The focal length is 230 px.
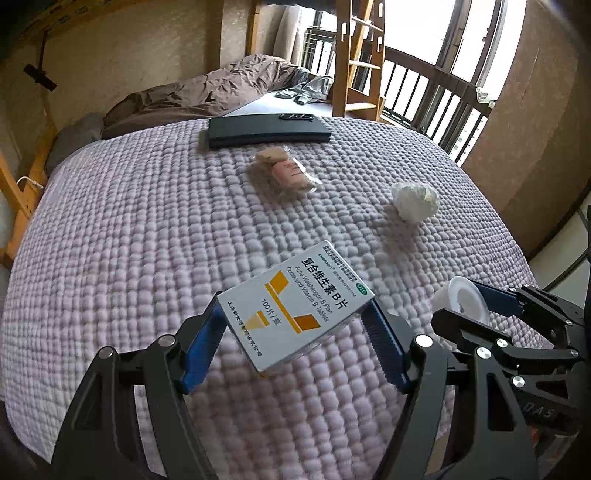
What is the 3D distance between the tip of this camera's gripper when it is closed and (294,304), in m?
0.044

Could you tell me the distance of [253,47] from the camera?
1.674 meters

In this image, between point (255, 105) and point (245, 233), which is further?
point (255, 105)

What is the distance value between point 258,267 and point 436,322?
12.4cm

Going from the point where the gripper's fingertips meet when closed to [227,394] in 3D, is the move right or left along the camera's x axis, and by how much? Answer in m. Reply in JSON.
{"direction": "left", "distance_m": 0.038}

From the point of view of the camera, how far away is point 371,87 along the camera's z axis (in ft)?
3.814

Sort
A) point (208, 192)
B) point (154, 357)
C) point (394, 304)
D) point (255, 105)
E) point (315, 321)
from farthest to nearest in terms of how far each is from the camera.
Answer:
1. point (255, 105)
2. point (208, 192)
3. point (394, 304)
4. point (315, 321)
5. point (154, 357)

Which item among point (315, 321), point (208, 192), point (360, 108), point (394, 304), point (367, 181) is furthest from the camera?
point (360, 108)

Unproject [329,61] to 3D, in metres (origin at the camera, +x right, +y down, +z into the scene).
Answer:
(0.394, -1.925, 1.868)

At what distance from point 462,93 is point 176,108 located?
74.45 inches

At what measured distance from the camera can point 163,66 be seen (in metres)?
1.371

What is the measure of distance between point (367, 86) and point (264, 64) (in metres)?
0.999

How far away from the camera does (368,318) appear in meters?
0.095

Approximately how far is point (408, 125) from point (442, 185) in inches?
75.50

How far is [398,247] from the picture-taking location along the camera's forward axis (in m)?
0.190

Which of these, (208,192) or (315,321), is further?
(208,192)

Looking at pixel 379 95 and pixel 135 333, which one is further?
pixel 379 95

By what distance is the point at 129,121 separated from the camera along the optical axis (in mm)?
931

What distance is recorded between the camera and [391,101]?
1712 mm

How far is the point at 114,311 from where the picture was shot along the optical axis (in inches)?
4.65

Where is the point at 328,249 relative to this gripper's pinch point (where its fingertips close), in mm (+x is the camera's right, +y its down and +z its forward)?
(17, -30, -26)

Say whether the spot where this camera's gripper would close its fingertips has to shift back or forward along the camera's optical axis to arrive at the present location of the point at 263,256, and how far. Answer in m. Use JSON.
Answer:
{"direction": "forward", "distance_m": 0.035}

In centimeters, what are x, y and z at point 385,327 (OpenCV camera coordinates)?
(3.8, 3.6, 8.2)

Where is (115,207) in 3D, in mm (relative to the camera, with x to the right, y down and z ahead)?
(-176, -32, 172)

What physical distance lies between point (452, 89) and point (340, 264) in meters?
1.887

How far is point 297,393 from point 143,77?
2.380m

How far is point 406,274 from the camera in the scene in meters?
0.172
